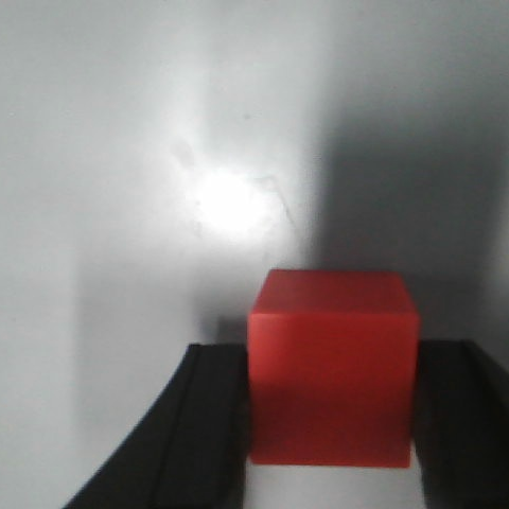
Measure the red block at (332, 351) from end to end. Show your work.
Actual size: about 4.6 cm
Opposite edges: (330, 465), (334, 272)
Apparent size = sqrt((334 - 330)^2 + (465 - 272)^2) = 193 px
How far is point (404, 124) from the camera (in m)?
0.132
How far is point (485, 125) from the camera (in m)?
0.132
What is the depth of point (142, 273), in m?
0.140
